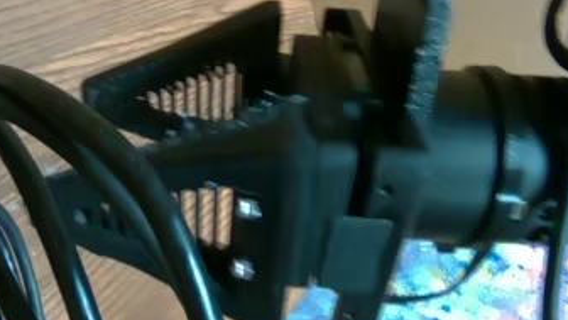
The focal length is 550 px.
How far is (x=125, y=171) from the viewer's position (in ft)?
0.283

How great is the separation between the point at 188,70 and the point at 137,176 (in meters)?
0.117

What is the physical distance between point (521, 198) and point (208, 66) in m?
0.111

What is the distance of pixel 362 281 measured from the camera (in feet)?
0.496

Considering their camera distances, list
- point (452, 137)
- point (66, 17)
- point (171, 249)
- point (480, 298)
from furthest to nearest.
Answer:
point (480, 298) → point (66, 17) → point (452, 137) → point (171, 249)

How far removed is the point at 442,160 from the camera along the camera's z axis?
0.532ft

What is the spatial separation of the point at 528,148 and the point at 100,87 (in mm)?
143

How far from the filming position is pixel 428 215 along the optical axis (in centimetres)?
16.8

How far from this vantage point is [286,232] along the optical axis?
0.141 metres

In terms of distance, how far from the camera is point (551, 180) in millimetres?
169

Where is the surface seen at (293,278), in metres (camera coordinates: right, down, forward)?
(0.002, 0.032, 0.149)

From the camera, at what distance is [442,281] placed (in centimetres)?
102.3

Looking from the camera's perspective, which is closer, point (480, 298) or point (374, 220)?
point (374, 220)

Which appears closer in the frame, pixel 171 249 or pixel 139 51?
pixel 171 249

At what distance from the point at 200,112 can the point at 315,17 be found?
28.85 inches

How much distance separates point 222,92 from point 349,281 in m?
0.093

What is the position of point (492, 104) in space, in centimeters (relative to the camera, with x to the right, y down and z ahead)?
(6.1, -1.6, 16.9)

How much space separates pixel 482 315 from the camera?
1.012 metres

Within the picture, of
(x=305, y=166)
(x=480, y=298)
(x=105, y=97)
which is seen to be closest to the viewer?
(x=305, y=166)

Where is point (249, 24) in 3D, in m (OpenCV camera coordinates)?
(-0.012, -0.046, 0.195)

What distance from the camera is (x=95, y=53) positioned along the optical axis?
0.507 metres

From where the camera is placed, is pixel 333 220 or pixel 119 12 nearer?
pixel 333 220

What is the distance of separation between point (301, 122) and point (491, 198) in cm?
6.7
